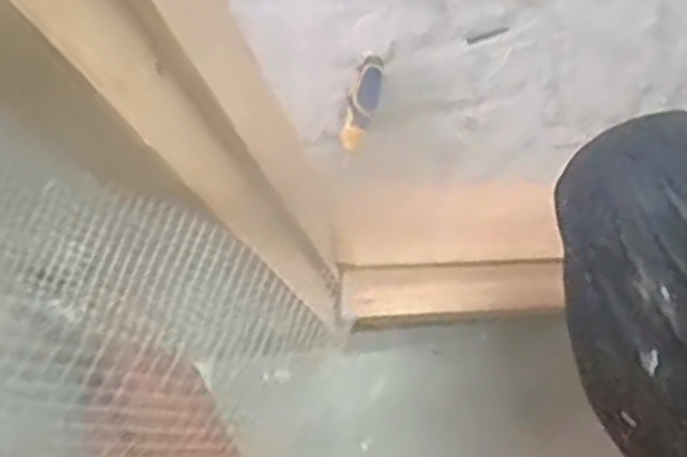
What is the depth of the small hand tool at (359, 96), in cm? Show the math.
Edges: (378, 55), (346, 150)
True span across the line of sight ≈ 10.3 cm
Span in pixels = sqrt((378 - 346)^2 + (150 - 55)^2) = 100 px
Focal length ≈ 830 px
Depth = focal length * true span / span in pixels = 830 * 10.3 / 100 = 85.5 cm
